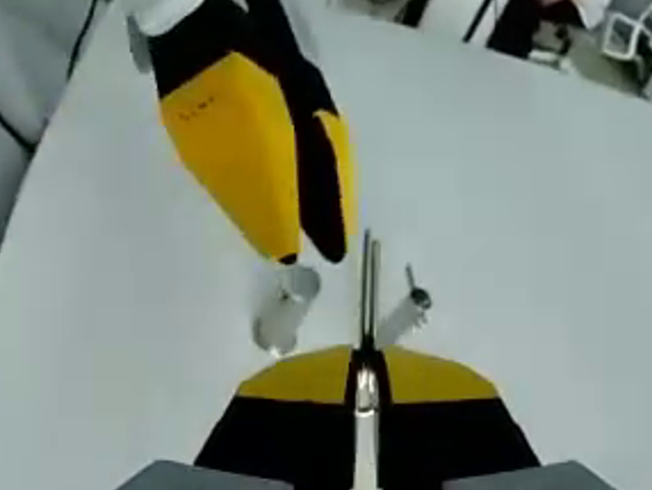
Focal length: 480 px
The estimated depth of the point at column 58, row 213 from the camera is 11 inches.
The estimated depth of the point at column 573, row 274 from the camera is 15 inches.
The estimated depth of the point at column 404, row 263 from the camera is 13 inches.
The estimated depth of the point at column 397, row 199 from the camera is 15 inches.
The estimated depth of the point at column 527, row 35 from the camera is 81 inches.
